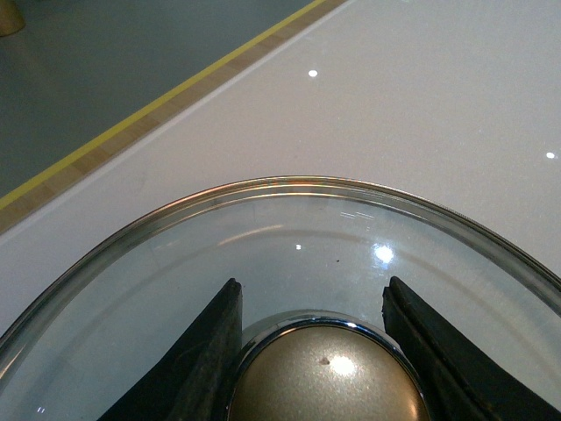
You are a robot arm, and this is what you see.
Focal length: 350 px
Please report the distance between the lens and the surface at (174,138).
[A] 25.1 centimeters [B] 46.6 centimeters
A
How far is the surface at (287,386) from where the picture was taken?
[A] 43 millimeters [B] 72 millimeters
B
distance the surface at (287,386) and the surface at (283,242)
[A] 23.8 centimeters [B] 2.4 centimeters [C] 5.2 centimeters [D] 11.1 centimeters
D
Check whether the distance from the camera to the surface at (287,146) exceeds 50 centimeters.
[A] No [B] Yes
A
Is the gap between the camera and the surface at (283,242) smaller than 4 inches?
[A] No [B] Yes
A
